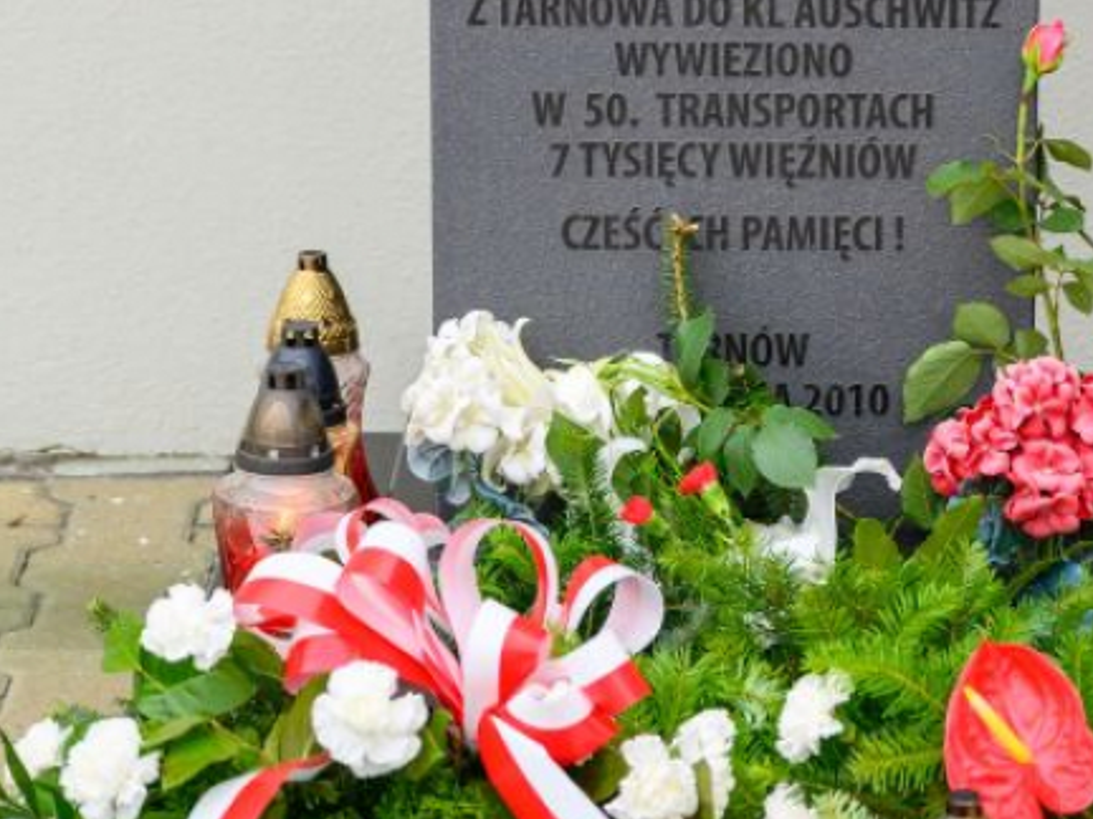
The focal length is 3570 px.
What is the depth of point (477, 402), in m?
4.430
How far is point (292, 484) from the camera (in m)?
4.254
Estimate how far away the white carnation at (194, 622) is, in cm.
367.6
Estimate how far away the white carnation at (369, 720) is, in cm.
351.8
